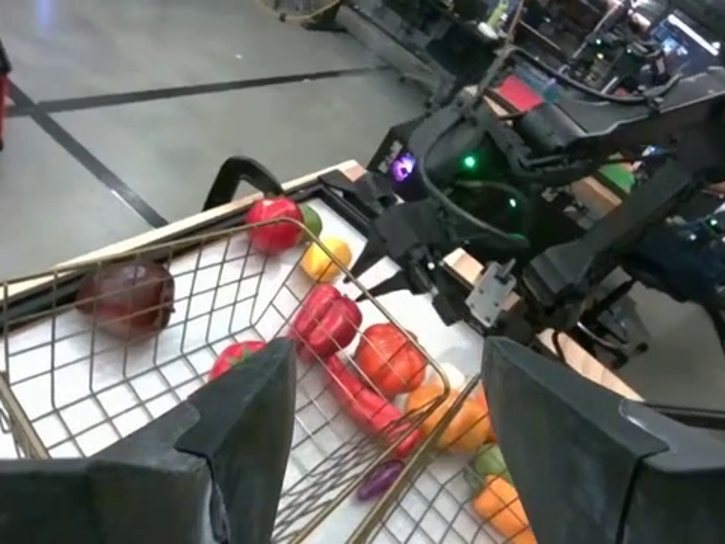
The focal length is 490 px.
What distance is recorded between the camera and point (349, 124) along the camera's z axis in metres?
3.428

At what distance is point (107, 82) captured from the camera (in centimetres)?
225.6

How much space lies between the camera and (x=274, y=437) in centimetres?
8.4

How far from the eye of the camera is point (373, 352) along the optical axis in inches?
20.04

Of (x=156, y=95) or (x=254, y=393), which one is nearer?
(x=254, y=393)

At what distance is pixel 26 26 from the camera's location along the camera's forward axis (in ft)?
7.318

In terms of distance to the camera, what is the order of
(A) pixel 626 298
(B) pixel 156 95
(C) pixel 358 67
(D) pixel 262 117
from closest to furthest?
1. (B) pixel 156 95
2. (D) pixel 262 117
3. (A) pixel 626 298
4. (C) pixel 358 67

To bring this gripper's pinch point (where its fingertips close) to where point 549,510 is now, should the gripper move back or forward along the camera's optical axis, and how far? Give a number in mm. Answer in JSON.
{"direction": "back", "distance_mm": 31}

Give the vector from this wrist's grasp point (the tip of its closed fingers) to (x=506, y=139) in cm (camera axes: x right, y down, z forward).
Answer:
(11.6, -13.2, 31.0)

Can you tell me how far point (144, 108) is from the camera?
226.1 centimetres

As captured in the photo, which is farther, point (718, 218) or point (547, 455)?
point (718, 218)

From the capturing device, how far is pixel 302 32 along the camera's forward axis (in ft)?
14.028

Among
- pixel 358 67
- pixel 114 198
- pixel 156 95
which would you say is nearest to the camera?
pixel 114 198

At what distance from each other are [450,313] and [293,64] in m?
3.614

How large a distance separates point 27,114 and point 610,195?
2127 millimetres

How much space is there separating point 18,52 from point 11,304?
90.33 inches

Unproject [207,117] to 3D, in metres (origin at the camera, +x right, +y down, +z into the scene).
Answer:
(-0.806, -0.804, 2.515)

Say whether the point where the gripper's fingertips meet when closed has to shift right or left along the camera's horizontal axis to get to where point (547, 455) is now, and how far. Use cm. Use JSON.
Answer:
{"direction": "right", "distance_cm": 2.3}

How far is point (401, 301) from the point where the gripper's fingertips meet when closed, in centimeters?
58.0

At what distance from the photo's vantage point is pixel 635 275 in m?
2.443

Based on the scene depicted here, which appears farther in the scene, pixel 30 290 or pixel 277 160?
pixel 277 160

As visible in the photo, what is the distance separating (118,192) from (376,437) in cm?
166.8

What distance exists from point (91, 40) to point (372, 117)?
1.969 m

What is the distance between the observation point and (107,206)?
67.29 inches

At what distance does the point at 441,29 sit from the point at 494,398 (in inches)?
208.77

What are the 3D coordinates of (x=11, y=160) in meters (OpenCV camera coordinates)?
(-1.199, -0.379, 1.615)

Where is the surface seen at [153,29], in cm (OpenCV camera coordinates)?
(-126.4, -146.3, 290.0)
